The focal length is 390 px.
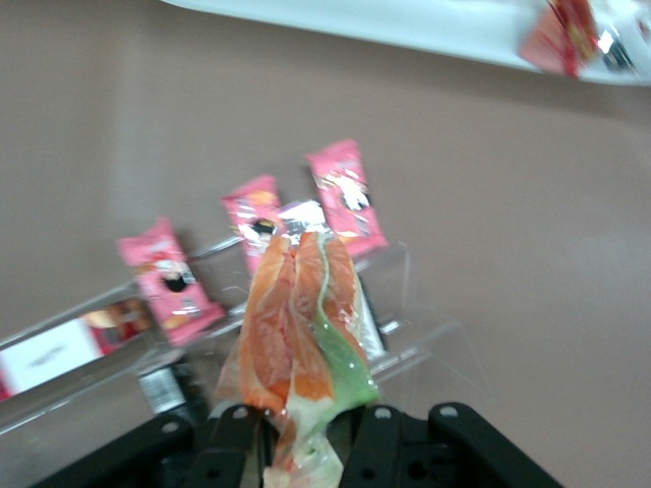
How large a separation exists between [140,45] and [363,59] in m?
0.273

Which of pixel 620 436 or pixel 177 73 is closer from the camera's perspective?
pixel 177 73

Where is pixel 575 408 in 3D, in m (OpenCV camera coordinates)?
(0.321, 0.214, 0.508)

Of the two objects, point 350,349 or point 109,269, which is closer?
point 350,349

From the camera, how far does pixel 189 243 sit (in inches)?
18.26

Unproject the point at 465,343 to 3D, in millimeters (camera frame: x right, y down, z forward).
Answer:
(172, 125, 495)

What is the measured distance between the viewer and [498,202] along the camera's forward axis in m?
0.508

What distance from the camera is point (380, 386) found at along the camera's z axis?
1.575 feet

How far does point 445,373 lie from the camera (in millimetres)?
490

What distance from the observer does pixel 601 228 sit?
523 millimetres

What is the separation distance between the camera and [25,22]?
0.455m

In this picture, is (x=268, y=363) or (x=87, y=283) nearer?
(x=268, y=363)

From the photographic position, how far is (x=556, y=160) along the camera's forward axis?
1.706ft

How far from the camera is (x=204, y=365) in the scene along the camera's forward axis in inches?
17.56

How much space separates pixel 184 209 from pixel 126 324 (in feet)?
0.494

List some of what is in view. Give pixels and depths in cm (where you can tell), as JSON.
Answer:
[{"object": "pink snack packets", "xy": [346, 195], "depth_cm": 42.0}, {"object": "clear-wrapped triangular wedge sandwich", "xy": [304, 319]}]

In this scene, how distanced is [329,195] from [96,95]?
306mm

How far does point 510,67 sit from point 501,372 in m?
0.403
